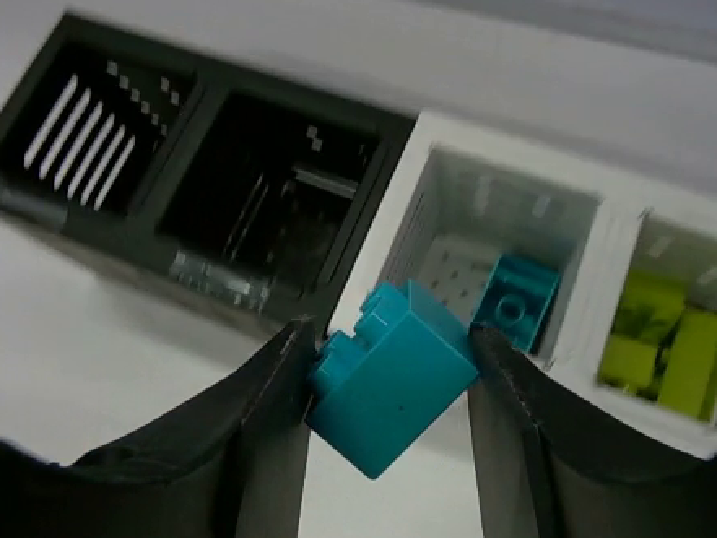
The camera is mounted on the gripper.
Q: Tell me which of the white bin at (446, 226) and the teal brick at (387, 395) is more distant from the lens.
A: The white bin.
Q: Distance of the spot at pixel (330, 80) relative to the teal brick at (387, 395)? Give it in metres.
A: 0.348 m.
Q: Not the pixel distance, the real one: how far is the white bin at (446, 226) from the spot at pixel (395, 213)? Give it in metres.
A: 0.098 m.
